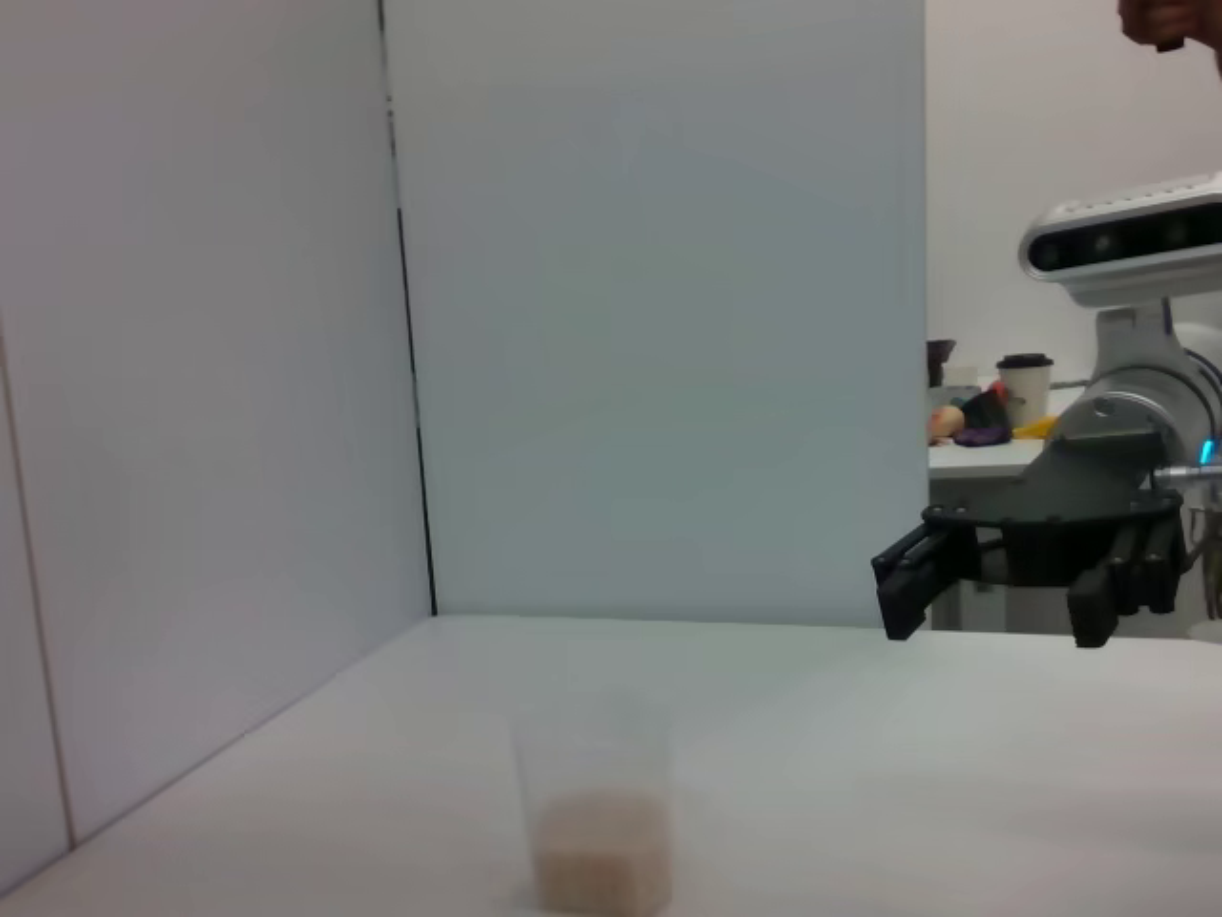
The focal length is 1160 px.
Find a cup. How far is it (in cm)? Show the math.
Pixel: (1024, 371)
Opposite edges: (1023, 354), (1036, 420)
Size in pixels = √((1036 − 1023)² + (420 − 354)²) = 67 px
Physical size ≈ 11.4 cm
Depth = focal length × physical size / size in pixels = 1160 × 11.4 / 67 = 197.4 cm
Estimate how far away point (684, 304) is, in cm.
85.6
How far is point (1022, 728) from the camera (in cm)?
65.3
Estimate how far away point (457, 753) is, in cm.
67.6
